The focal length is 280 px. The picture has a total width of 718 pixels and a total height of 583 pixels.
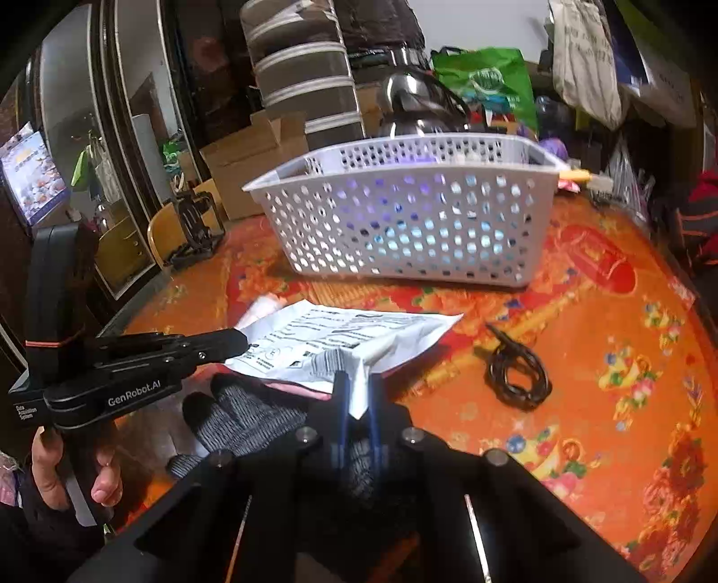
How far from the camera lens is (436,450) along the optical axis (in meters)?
0.069

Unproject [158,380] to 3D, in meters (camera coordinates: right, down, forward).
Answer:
(-0.109, 0.040, 0.120)

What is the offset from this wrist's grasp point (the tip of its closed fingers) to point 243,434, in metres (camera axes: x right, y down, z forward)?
(-0.072, 0.044, 0.023)

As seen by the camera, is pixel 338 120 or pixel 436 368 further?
pixel 338 120

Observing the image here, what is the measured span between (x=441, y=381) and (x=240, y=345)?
0.146 m

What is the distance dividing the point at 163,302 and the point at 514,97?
1204 mm

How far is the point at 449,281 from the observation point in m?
0.263

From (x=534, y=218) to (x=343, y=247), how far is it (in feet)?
0.569

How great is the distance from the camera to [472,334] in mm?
209

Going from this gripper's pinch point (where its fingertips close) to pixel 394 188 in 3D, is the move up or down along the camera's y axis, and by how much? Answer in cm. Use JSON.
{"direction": "up", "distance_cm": 12.7}

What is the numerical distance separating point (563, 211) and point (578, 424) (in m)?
0.376

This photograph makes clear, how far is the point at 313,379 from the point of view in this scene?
0.429ft

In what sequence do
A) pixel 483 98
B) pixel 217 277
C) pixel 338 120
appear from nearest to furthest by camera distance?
1. pixel 217 277
2. pixel 338 120
3. pixel 483 98

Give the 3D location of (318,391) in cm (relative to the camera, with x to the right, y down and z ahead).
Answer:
(-1.8, 4.0, 12.8)

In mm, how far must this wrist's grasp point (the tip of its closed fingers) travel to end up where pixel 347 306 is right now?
143

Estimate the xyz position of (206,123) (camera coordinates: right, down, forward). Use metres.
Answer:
(-0.591, -0.734, 0.789)

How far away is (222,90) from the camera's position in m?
0.866

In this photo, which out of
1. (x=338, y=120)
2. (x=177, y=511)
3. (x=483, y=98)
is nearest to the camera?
(x=177, y=511)

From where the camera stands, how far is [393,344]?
12.7cm

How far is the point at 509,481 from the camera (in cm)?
5.3

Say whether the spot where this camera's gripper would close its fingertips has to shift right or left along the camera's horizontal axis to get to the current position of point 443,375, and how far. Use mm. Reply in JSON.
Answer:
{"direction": "right", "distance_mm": 63}

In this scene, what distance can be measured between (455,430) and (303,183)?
22.2 cm

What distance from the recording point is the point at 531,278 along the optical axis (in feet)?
0.717

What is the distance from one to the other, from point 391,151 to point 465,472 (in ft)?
1.299

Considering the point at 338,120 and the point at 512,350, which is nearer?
the point at 512,350

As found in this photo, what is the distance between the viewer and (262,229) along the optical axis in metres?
0.495

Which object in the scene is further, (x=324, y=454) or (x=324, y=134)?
(x=324, y=134)
